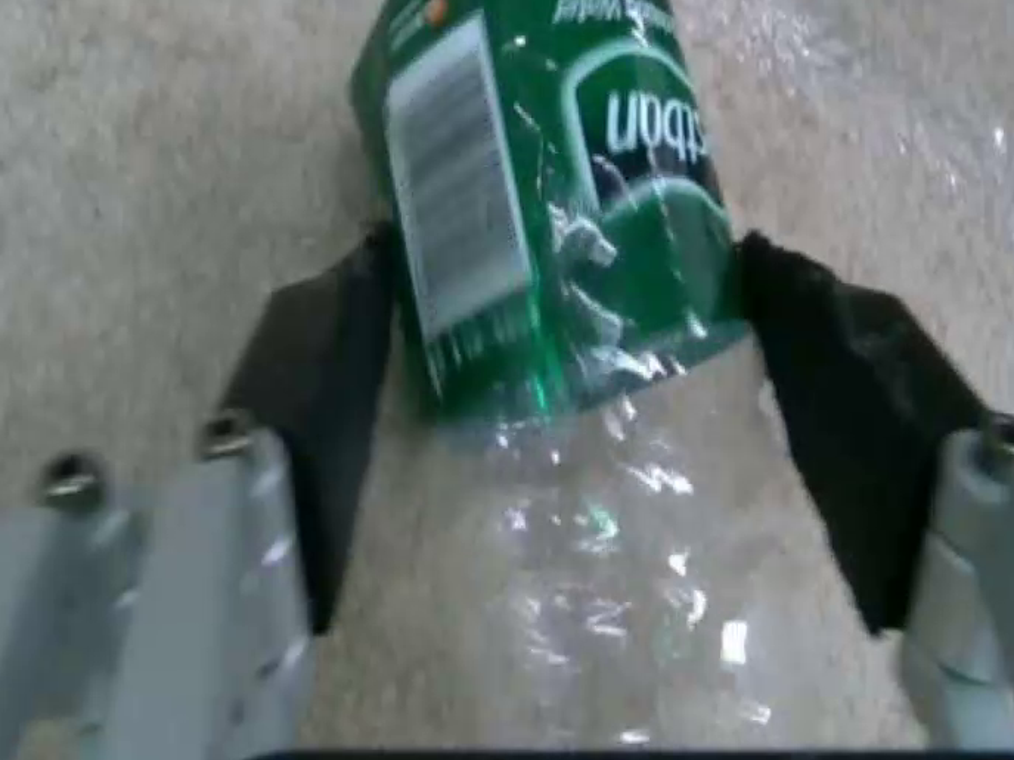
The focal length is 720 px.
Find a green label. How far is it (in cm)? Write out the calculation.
Location: (524, 93)
Edge pixels: (390, 195), (699, 119)
Apparent size = √((699 − 390)² + (195 − 119)²) = 318 px
True size ≈ 5.5 cm
Depth = focal length × true size / apparent size = 720 × 5.5 / 318 = 12.5 cm
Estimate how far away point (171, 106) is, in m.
0.139
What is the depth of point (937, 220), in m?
0.263
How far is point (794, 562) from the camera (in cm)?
18.4
